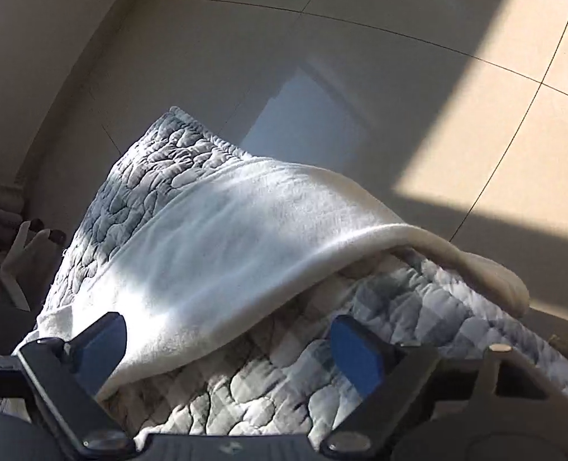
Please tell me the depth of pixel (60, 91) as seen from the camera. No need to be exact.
180 cm.
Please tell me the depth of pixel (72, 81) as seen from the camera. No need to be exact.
180 cm.
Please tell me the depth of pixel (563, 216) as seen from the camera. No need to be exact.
45 cm.
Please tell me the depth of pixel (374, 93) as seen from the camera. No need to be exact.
70 cm.
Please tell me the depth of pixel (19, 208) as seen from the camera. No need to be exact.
176 cm.
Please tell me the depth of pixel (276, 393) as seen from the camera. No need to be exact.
16 cm.
